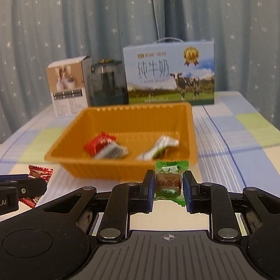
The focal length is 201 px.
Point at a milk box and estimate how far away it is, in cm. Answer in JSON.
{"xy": [169, 73], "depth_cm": 59.5}
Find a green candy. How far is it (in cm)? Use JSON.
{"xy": [168, 180], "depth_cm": 12.9}
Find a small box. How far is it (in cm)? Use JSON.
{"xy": [69, 85], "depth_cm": 58.8}
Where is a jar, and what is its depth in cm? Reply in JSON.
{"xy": [108, 83], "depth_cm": 60.4}
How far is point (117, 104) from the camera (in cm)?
62.3
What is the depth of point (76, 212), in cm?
6.6
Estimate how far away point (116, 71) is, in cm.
59.5
